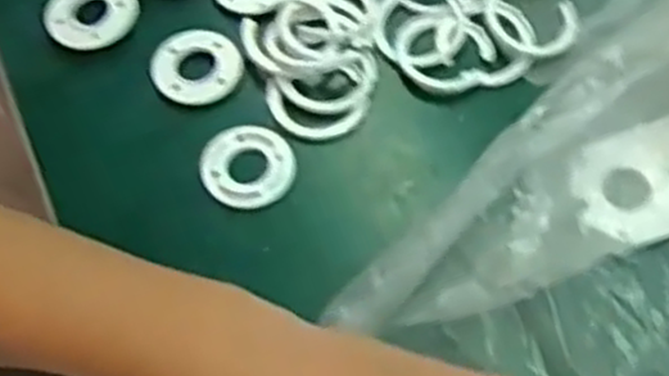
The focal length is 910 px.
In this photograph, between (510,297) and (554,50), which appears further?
(554,50)

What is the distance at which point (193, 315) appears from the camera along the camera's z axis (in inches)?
13.78

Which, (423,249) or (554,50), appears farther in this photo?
(554,50)

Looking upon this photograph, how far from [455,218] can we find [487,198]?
19 mm

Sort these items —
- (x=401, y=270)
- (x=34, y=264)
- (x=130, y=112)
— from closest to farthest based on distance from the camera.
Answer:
(x=34, y=264) → (x=401, y=270) → (x=130, y=112)

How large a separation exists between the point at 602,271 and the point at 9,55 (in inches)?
12.78

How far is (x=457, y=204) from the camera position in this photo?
16.42 inches

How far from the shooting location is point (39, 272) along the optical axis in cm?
37.1

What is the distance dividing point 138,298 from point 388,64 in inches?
7.59

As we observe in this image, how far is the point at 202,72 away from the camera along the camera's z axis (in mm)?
484

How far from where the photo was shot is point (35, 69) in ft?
1.608

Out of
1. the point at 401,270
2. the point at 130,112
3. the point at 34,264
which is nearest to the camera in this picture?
the point at 34,264

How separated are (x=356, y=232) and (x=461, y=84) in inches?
3.94

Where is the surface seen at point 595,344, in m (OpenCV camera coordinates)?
(0.118, 0.071, 0.408)

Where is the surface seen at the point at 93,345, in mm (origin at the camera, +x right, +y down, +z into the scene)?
(-92, 60, 356)

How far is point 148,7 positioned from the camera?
505mm

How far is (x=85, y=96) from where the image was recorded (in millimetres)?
480

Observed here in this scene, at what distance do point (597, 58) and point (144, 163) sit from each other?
0.745 feet

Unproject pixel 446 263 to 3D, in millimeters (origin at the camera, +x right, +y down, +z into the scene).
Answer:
(50, 34, 409)

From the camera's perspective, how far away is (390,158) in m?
0.459

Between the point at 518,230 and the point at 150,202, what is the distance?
0.581 ft

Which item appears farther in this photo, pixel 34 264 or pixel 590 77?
pixel 590 77

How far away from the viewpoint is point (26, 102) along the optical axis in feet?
1.578
